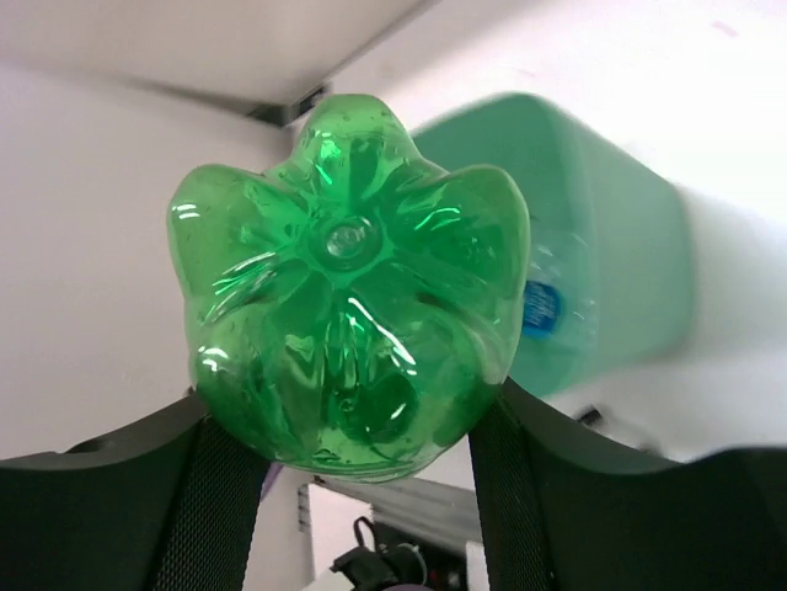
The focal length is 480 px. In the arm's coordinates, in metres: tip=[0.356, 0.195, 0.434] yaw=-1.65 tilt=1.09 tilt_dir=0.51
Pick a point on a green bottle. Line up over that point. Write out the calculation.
Green bottle: pixel (351, 276)
Spot straight below the gripper: (725, 306)
Offset right in the picture ≈ 0.038 m (measured in the arm's xy plane; from this camera angle, the point appears left of the landing spot)
Offset up in the picture ≈ 0.025 m
Picture right, in the arm's axes = (cos(yaw), sin(yaw)) = (cos(-1.65), sin(-1.65)) = (-0.079, -0.997)
Picture up, in the arm's axes = (-sin(yaw), cos(yaw)) = (0.997, -0.079)
Move = offset right * picture right + offset up * picture up = 0.038 * (-0.079, -0.997) + 0.025 * (0.997, -0.079) = (0.022, -0.040) m
Goal = tip + move = (0.356, 0.195) + (0.022, -0.040) = (0.378, 0.155) m
Length of the move = sqrt(0.022^2 + (-0.040)^2) = 0.046 m
Lined up already (within 0.02 m)? 0.046 >= 0.02, so no
